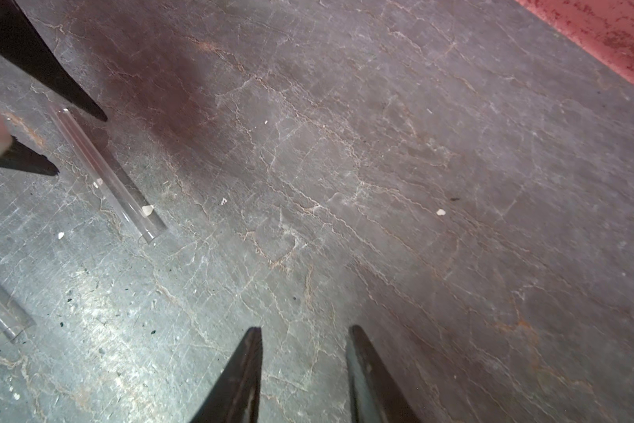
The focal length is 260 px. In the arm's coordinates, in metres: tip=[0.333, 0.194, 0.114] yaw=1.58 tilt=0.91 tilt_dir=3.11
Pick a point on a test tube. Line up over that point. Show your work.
Test tube: at (128, 206)
Spot straight below the gripper: (295, 340)
Gap right in the image ≈ -0.135 m
Gap up in the image ≈ 0.087 m
Image right, in the arm's axes = (cos(yaw), sin(yaw)) = (cos(1.58), sin(1.58)) = (-0.009, 1.000)
Image up, in the arm's axes = (-sin(yaw), cos(yaw)) = (-1.000, -0.009)
Move = gap right * image right + gap up * image up = -0.135 * (-0.009, 1.000) + 0.087 * (-1.000, -0.009) = (-0.086, -0.136) m
Goal = tip + move = (0.333, 0.194) + (-0.086, -0.136) = (0.247, 0.058) m
Length of the move = sqrt((-0.086)^2 + (-0.136)^2) = 0.161 m
Lined up already (within 0.02 m)? 0.161 >= 0.02, so no
